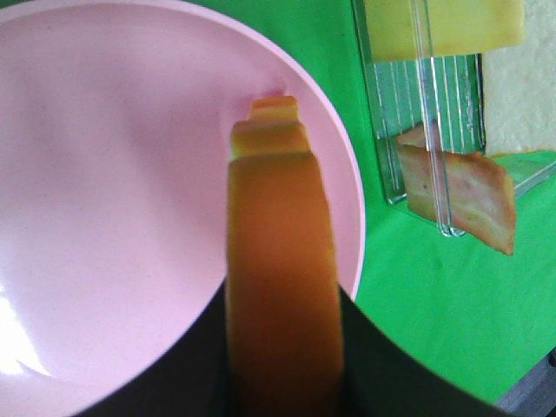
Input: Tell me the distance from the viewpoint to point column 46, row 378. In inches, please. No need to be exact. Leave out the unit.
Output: 7
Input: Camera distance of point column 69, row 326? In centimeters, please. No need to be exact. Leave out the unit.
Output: 17
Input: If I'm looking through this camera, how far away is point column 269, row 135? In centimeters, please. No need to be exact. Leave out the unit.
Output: 9
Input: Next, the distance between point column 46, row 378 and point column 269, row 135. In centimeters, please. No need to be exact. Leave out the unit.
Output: 15
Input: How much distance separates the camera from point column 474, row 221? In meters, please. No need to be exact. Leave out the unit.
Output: 0.21
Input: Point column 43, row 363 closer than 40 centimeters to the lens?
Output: Yes
